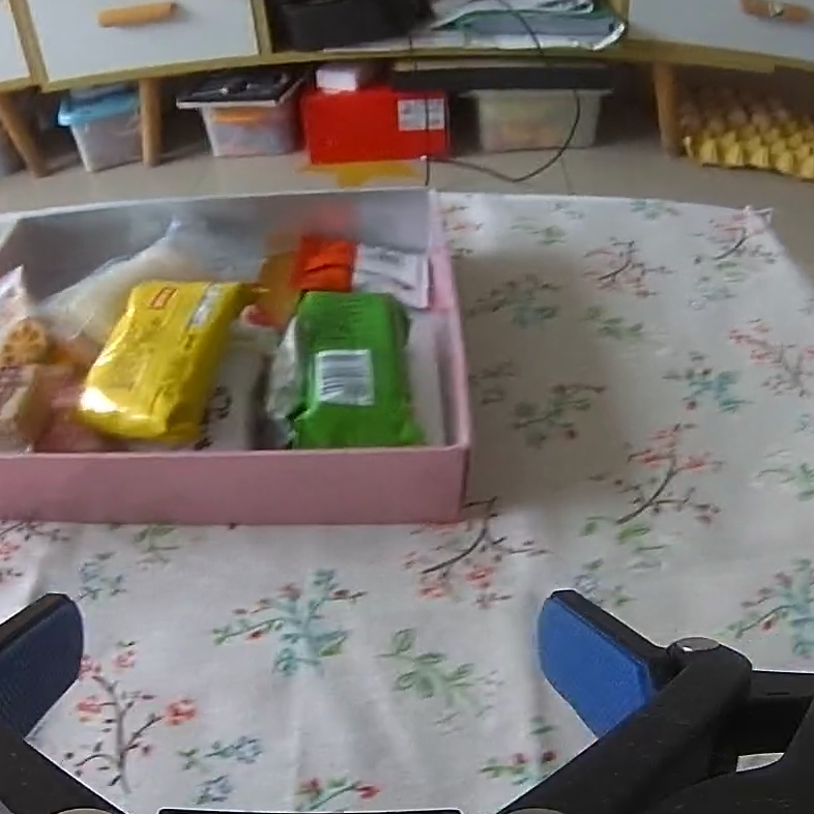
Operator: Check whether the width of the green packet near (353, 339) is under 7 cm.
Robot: Yes
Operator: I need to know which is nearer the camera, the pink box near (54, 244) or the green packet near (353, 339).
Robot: The green packet
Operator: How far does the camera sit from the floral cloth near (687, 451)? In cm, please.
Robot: 31.8 cm
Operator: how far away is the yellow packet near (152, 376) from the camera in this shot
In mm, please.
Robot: 305 mm
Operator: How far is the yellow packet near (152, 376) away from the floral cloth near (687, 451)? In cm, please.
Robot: 23.4 cm
